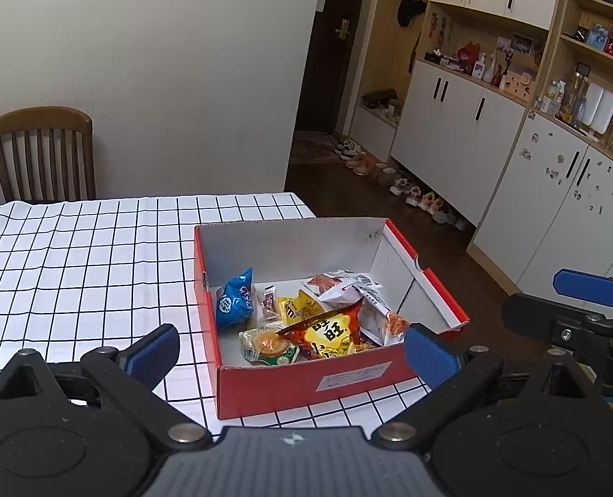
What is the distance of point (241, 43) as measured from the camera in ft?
3.67

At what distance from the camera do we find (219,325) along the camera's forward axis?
0.43m

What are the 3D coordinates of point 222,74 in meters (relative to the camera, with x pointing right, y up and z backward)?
(-0.301, 0.631, -1.166)

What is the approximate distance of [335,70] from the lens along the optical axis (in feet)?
9.64

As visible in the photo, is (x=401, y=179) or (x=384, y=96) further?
(x=384, y=96)

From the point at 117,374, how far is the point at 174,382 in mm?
333

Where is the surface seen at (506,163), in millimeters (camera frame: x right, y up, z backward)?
(1144, 479, -1774)

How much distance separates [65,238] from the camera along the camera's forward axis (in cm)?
51.2

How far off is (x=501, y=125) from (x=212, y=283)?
1.93 m

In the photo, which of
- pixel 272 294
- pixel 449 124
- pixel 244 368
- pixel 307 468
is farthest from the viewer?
pixel 449 124

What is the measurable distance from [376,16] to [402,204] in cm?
165.9

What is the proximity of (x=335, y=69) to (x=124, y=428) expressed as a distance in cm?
331.9

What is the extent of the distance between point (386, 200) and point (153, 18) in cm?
195.1

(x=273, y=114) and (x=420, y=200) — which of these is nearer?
(x=273, y=114)

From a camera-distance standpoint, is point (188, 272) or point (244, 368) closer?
point (244, 368)

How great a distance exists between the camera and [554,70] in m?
1.42

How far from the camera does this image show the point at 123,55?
97.2 cm

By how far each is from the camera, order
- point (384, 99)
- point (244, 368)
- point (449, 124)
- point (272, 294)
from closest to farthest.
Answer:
point (244, 368), point (272, 294), point (449, 124), point (384, 99)

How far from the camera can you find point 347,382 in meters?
0.37

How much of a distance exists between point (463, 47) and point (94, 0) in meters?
2.41

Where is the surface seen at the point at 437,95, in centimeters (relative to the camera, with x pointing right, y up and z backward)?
(89.7, 103.2, -215.7)

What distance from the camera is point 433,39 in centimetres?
220.4

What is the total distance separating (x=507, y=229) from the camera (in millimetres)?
1825
